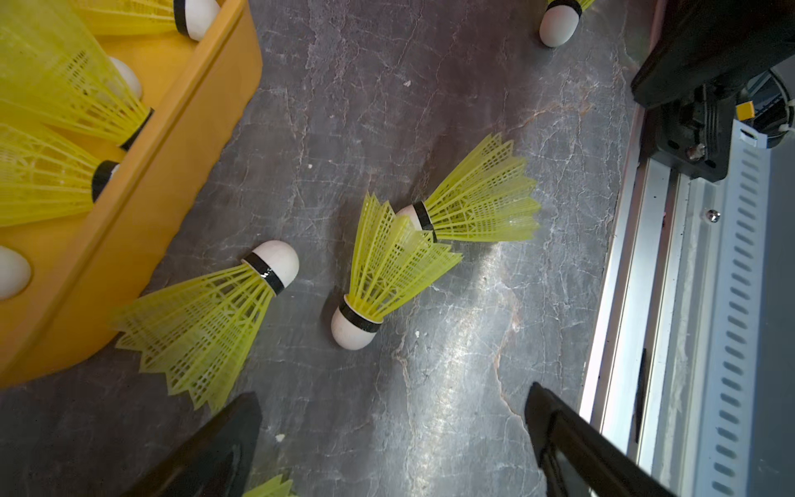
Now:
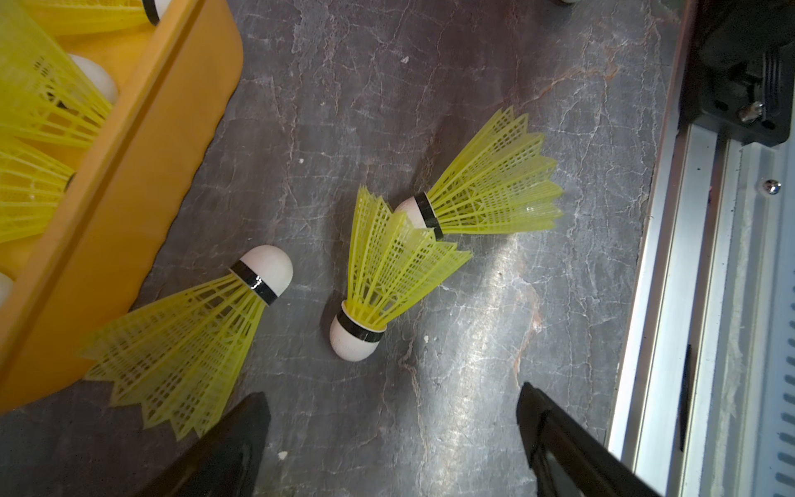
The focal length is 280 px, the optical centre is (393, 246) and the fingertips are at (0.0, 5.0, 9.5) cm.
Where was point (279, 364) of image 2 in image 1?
[281, 352]
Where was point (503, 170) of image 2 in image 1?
[491, 186]
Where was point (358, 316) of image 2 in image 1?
[359, 307]
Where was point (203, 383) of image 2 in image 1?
[218, 360]
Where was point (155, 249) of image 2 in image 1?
[169, 239]
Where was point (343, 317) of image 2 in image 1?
[345, 308]
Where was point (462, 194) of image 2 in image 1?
[455, 205]
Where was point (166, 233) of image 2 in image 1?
[180, 225]
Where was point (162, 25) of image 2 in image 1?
[201, 44]
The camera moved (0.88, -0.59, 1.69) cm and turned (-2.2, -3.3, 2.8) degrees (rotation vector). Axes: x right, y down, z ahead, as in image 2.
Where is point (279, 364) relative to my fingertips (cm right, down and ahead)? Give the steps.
Match in image 1: (281, 352)
Lens distortion: small
Without the rotation = (281, 352) rotated by (2.2, 3.3, -2.8) degrees = (306, 343)
Shift in x = 306 - 279 = 27 px
Pixels from centre = 306 - 393 = -87 px
Depth = (focal length * move right - pixels from centre * move ahead) / shift = (280 * 0.88 - (-87) * 1.69) / 27 = (246.4 - (-147.03)) / 27 = 393.43 / 27 = 14.6 cm
Right of the camera: about -6.0 cm
Down from the camera: about 5.8 cm
Offset = (right, down, depth) - fingertips = (-6.0, 5.8, 14.6) - (0.0, 5.0, 9.5) = (-6.0, 0.8, 5.1) cm
Between the fingers? no
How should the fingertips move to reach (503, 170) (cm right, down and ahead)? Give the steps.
Match in image 1: (491, 186)
Lens distortion: small
Without the rotation = (491, 186) rotated by (2.2, 3.3, -2.8) degrees = (507, 168)
Shift in x = 507 - 503 = 4 px, too small to triangulate
Depth: about 12.9 cm
Right of the camera: about 5.1 cm
Down from the camera: about -3.3 cm
Offset = (right, down, depth) - fingertips = (5.1, -3.3, 12.9) - (0.0, 5.0, 9.5) = (5.1, -8.3, 3.4) cm
Between the fingers? no
